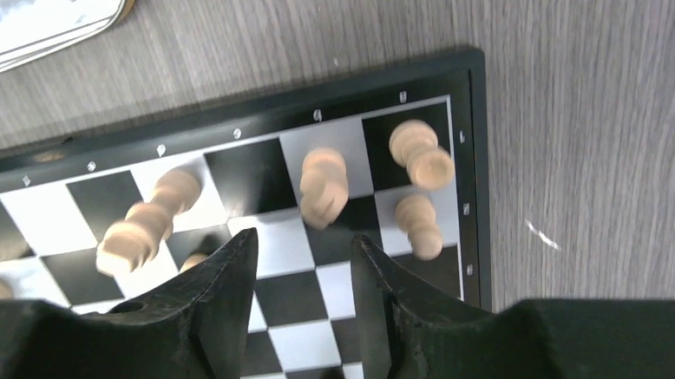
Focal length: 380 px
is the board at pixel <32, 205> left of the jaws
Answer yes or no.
Yes.
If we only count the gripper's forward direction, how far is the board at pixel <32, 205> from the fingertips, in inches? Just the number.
0.7
